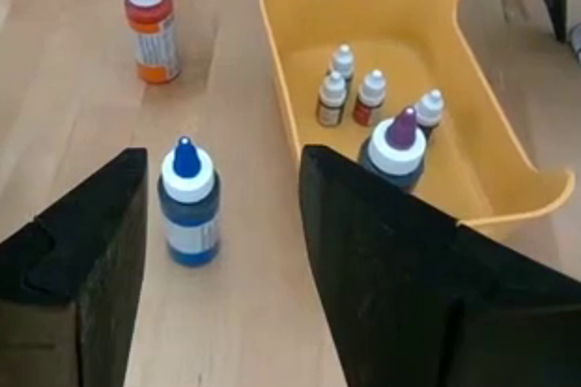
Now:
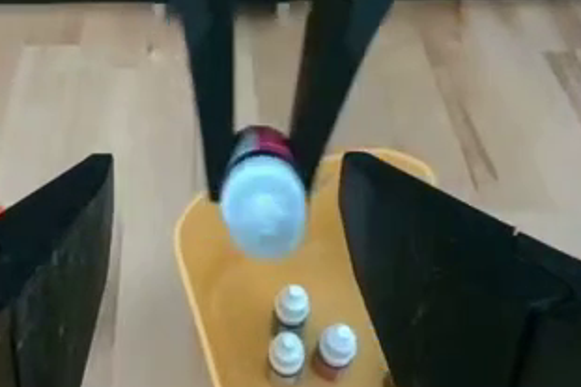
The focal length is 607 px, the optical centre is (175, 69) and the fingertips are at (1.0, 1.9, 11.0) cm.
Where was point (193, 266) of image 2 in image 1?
[276, 24]
